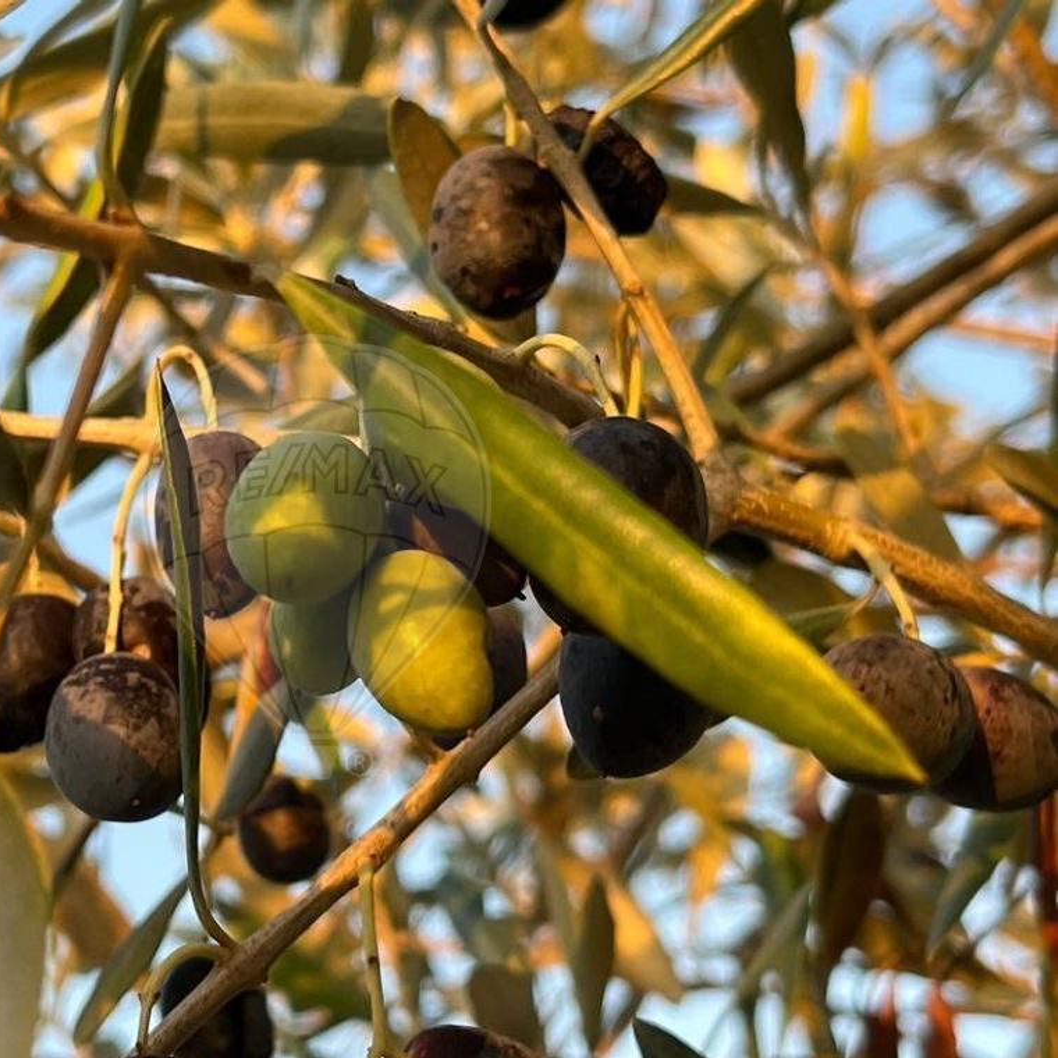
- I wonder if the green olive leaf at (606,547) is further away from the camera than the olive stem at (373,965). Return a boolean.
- False
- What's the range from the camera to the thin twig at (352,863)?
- Roughly 31.4 cm
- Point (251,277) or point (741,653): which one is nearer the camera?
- Point (741,653)
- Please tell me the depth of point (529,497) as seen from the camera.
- Roughly 26.3 cm
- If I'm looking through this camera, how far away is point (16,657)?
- Roughly 35.7 cm
